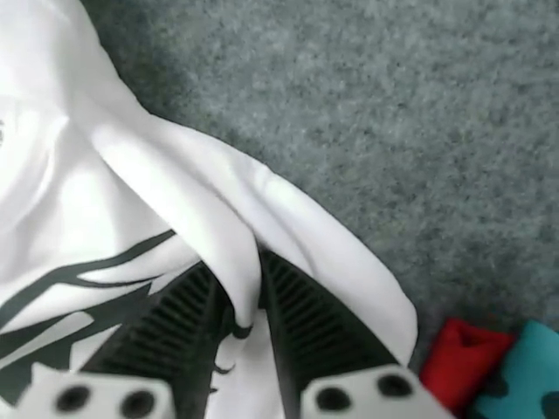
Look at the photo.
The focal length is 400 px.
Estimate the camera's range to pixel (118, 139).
10.9 cm
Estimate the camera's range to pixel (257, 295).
12.0 cm
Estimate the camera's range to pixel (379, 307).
12.2 cm
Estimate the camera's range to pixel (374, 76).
11.6 cm
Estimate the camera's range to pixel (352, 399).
7.4 cm
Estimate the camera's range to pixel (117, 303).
12.0 cm
